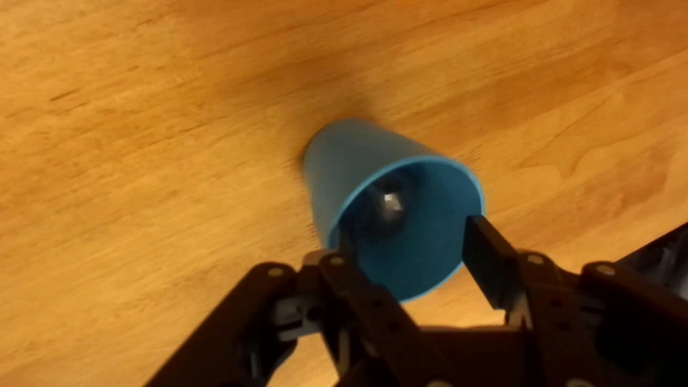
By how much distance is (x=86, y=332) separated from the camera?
0.760 feet

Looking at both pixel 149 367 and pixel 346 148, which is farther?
pixel 149 367

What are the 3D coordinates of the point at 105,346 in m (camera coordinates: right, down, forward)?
(-0.146, 0.092, 0.240)

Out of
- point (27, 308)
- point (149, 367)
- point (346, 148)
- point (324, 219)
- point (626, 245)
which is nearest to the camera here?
point (324, 219)

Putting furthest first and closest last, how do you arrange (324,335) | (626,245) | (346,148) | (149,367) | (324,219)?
(626,245) > (149,367) > (346,148) > (324,219) > (324,335)

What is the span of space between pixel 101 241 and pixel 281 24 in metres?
0.15

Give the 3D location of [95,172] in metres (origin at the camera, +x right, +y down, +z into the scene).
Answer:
(-0.123, -0.011, 0.194)

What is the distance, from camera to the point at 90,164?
0.627ft

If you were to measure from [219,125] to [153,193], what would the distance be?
51 mm

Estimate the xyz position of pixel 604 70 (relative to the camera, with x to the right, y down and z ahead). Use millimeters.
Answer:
(184, -89, 281)

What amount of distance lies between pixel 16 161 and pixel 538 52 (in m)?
0.29

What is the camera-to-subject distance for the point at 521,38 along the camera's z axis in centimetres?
24.4

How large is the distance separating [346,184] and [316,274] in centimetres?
4.4

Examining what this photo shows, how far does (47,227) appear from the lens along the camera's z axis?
0.20 m

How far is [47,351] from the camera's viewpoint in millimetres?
228

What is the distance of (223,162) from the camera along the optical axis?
21.5cm

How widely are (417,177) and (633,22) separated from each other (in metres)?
0.20

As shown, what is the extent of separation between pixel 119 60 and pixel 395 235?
0.16 meters

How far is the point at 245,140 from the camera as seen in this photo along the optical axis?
21.4 centimetres

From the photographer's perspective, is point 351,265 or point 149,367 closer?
point 351,265

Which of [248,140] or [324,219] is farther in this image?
[248,140]

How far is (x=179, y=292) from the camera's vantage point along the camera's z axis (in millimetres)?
242

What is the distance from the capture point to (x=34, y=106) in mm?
172
